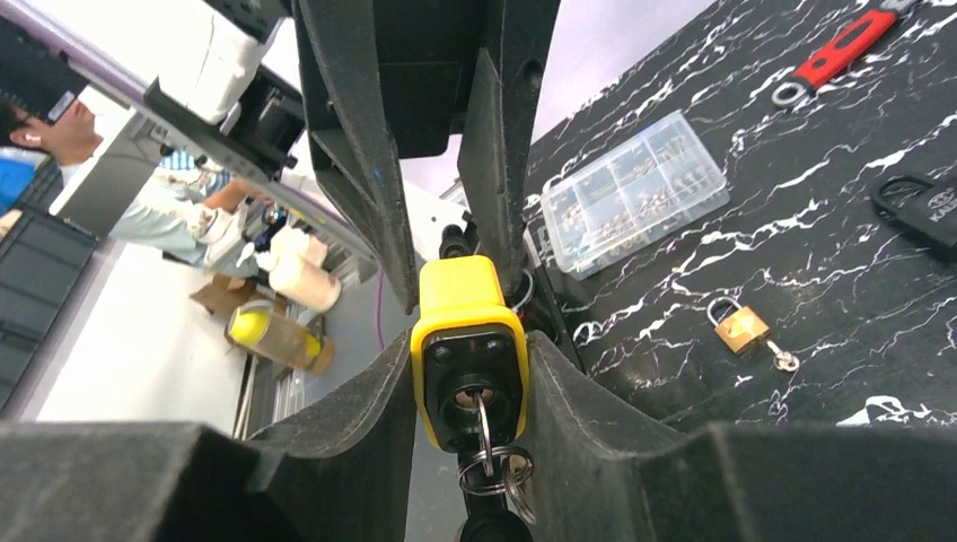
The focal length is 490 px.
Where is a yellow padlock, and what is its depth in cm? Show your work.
Location: (743, 330)
Endpoints: (721, 338), (750, 308)
Size in the image = sqrt((750 - 721)**2 + (338 - 308)**2) = 42 px
Physical size ~ 3.8 cm
Distance = focal length * physical size / size in the image = 490 * 3.8 / 42 = 44.3 cm
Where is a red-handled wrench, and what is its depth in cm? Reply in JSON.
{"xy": [842, 51], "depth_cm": 51.3}
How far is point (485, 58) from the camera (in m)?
0.171
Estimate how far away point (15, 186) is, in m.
2.176
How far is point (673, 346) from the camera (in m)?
0.489
